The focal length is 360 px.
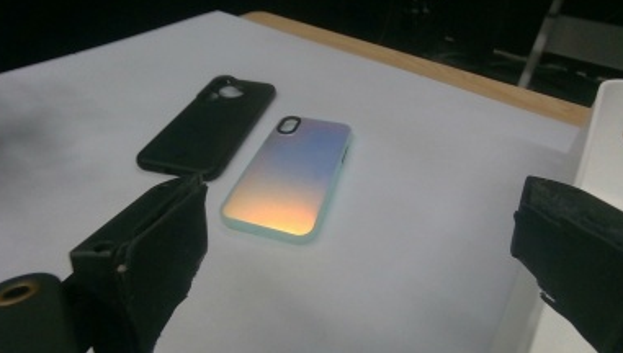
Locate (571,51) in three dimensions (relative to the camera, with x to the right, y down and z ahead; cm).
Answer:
(107.3, -51.7, 141.5)

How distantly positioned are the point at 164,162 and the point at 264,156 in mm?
84

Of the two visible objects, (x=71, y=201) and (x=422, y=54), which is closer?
(x=71, y=201)

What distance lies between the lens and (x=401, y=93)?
415 mm

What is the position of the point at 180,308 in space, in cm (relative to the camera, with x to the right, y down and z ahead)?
(-7.9, 8.0, 21.8)

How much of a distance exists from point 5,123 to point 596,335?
0.478 metres

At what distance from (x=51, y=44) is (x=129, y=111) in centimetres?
86.3

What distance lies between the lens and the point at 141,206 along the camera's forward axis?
0.241 feet

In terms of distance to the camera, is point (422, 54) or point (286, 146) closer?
point (286, 146)

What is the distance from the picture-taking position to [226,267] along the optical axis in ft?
0.785

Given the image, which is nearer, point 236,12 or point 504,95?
point 504,95

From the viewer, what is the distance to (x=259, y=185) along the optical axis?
0.284 meters

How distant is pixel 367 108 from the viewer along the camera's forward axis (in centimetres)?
38.9

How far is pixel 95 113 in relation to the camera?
381mm

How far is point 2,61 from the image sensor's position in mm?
919

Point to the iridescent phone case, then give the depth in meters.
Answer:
(293, 177), 0.293 meters

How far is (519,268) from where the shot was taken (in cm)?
23.5

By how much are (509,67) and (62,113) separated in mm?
2042
